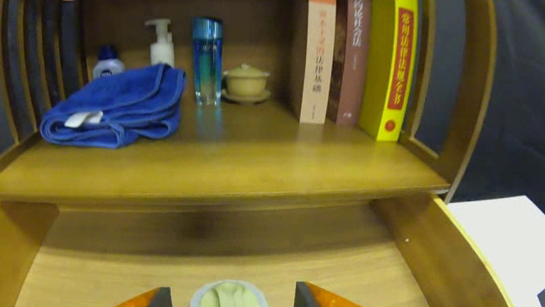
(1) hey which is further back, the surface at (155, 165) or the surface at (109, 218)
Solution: the surface at (109, 218)
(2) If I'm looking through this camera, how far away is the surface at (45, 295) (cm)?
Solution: 19.9 cm
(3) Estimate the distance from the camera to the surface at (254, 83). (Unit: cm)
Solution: 46.4 cm
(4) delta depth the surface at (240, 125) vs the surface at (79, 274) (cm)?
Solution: 14.7 cm
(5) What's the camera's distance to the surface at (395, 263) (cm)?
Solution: 31.9 cm
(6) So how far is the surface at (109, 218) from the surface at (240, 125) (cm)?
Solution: 24.9 cm
